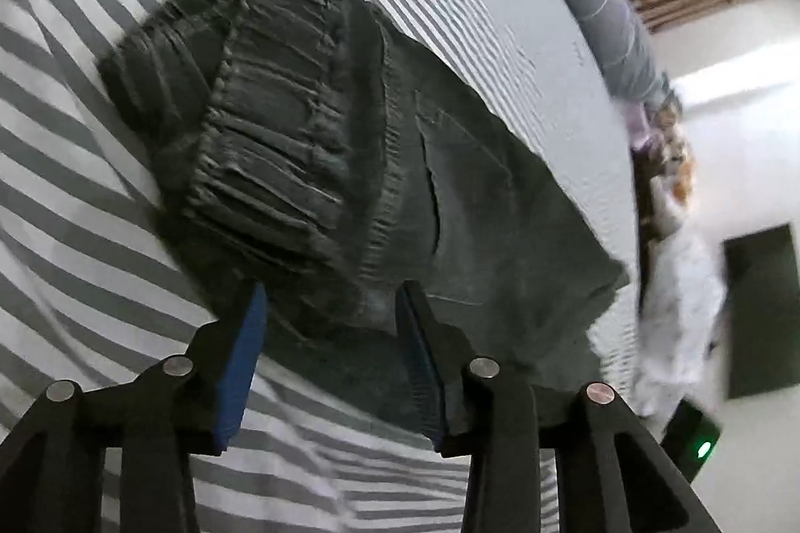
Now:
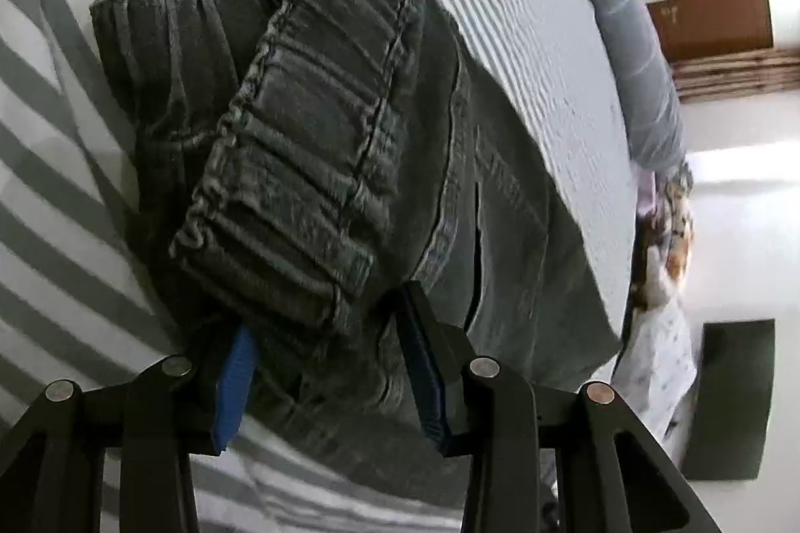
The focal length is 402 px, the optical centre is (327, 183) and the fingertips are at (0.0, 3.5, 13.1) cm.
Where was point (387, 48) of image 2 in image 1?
[319, 44]
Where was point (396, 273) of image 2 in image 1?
[361, 209]
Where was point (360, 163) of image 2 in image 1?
[314, 132]
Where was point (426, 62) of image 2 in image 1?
[356, 47]
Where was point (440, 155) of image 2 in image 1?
[378, 116]
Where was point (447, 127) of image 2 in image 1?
[381, 94]
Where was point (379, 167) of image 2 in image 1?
[329, 132]
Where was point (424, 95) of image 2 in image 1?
[358, 73]
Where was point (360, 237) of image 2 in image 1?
[326, 186]
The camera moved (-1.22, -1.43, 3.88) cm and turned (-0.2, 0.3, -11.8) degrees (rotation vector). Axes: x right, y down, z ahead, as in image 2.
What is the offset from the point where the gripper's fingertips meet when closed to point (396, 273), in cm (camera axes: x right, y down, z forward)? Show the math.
Same point in image 1: (361, 209)
Lens distortion: small
Without the rotation = (361, 209) rotated by (0.2, -0.3, 11.8) degrees = (353, 214)
Parallax in y = 214 - 273 = -59 px
Pixels from centre = 214 - 183 = 31 px
Depth = (focal length * move down - pixels from centre * move ahead) / parallax = (402 * (-1.43) - 31 * 3.88) / (-59) = (-574.86 - 120.28) / (-59) = -695.14 / (-59) = 11.8 cm
Right of the camera = (x - centre x) * depth / focal length = (396 - 327) * 11.8 / 402 = 2.0 cm
Down from the camera = (y - centre y) * depth / focal length = (273 - 183) * 11.8 / 402 = 2.6 cm
From the fingertips = (right, down, depth) - fingertips = (2.0, 2.6, 11.8) - (0.0, 3.5, 13.1) = (2.0, -0.9, -1.3) cm
Between the fingers? maybe
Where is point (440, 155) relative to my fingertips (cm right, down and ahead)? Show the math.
Same point in image 1: (378, 116)
Lens distortion: small
Without the rotation = (378, 116) rotated by (0.2, -0.3, 11.8) degrees = (389, 126)
Parallax in x = 389 - 440 = -51 px
Pixels from centre = 389 - 327 = 62 px
Depth = (focal length * move right - pixels from centre * move ahead) / parallax = (402 * (-1.22) - 62 * 3.88) / (-51) = (-490.44 - 240.56) / (-51) = -731 / (-51) = 14.3 cm
Right of the camera = (x - centre x) * depth / focal length = (440 - 327) * 14.3 / 402 = 4.0 cm
Down from the camera = (y - centre y) * depth / focal length = (155 - 183) * 14.3 / 402 = -1.0 cm
From the fingertips = (right, down, depth) - fingertips = (4.0, -1.0, 14.3) - (0.0, 3.5, 13.1) = (4.0, -4.5, 1.2) cm
Between the fingers? no
